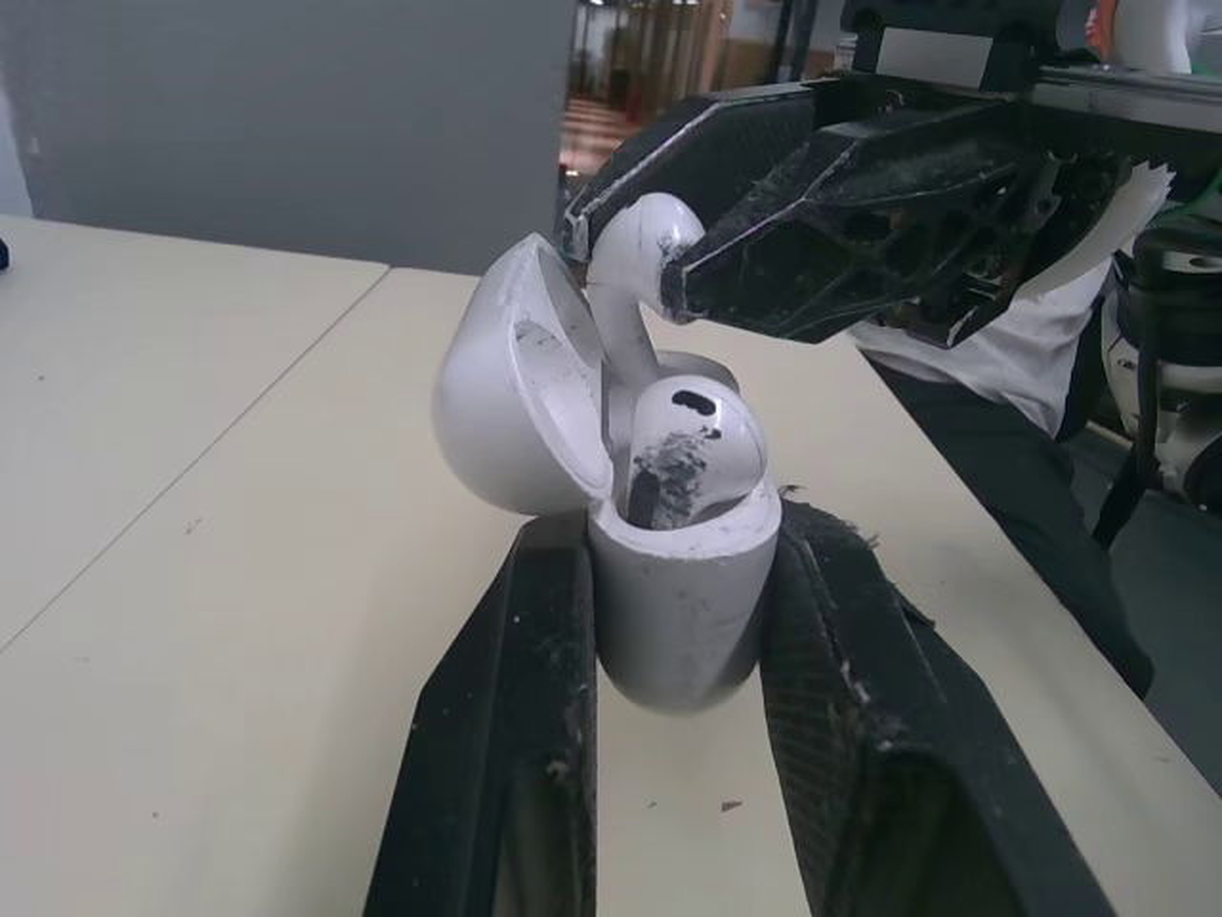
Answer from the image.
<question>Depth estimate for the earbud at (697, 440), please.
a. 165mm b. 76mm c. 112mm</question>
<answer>b.</answer>
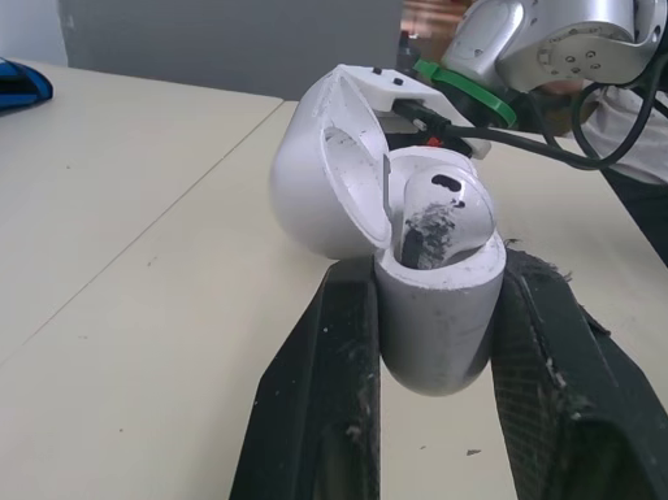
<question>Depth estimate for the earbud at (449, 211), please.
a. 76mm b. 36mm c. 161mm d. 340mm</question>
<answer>a.</answer>
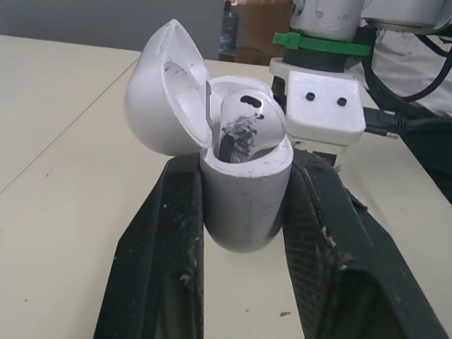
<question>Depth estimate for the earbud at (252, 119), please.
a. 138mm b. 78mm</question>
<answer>b.</answer>
